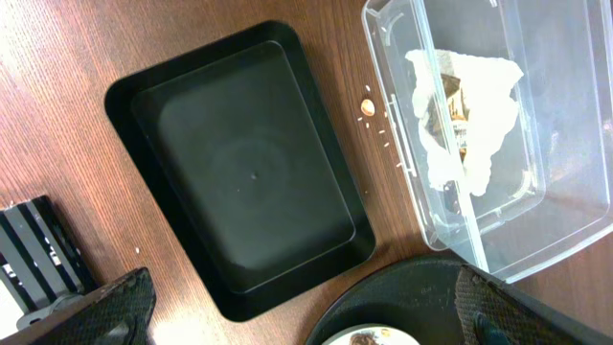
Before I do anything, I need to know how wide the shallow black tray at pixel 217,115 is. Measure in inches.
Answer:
7.8
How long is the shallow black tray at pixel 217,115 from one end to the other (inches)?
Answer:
11.1
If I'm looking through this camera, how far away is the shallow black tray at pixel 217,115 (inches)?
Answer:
12.9
